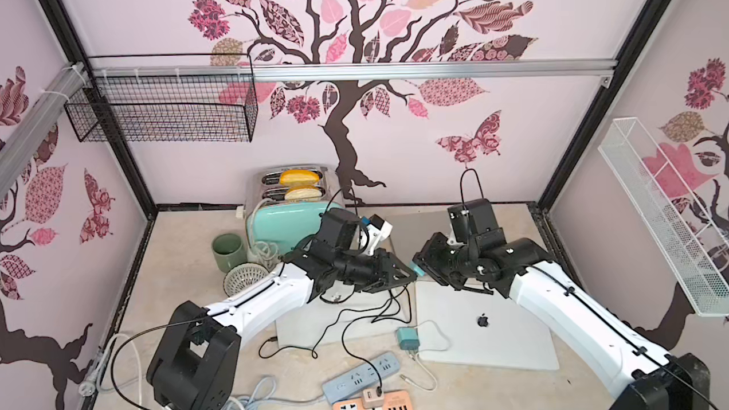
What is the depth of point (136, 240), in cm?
121.5
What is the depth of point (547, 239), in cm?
118.1
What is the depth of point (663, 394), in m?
0.42
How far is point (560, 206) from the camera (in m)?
1.22
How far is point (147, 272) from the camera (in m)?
1.08
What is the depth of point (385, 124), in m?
1.08
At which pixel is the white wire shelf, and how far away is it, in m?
(650, 191), 0.873 m
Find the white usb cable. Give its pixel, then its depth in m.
(415, 352), 0.930 m
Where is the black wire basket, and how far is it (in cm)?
(210, 94), 95.2 cm
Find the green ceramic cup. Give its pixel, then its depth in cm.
(228, 251), 105.6 cm
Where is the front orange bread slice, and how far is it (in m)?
(296, 193), 1.000 m
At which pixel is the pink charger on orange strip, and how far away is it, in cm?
(370, 399), 80.6 cm
